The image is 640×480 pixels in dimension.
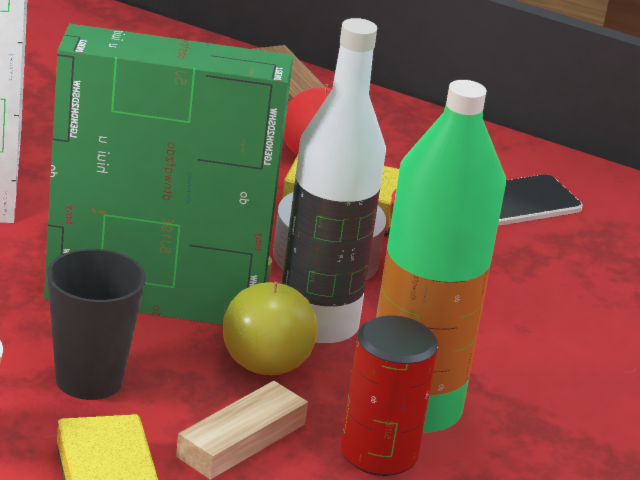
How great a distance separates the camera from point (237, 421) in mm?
1708

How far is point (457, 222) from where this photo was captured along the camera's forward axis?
1655 mm

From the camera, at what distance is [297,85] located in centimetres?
221.1

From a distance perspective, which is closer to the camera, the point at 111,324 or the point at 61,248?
the point at 111,324

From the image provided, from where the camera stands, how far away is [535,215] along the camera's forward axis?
2.095 m

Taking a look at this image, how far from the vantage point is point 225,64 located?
68.94 inches

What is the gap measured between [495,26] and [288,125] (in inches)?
11.49

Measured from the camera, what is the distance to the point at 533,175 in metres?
2.180

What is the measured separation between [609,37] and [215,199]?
59.8 centimetres

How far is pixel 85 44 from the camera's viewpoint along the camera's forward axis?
1.752 m

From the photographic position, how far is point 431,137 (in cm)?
165.5

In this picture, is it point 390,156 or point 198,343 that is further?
point 390,156

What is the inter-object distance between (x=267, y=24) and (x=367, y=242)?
62.5cm

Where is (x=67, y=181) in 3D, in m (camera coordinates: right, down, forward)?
(-0.222, -0.051, 1.805)

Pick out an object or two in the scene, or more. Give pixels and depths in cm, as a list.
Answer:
- bottle (446,242): 166.5 cm
- cup (93,324): 169.7 cm

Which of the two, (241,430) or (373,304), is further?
(373,304)

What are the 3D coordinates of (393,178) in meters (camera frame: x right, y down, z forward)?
(0.074, -0.062, 2.058)

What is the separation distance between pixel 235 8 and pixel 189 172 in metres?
0.646
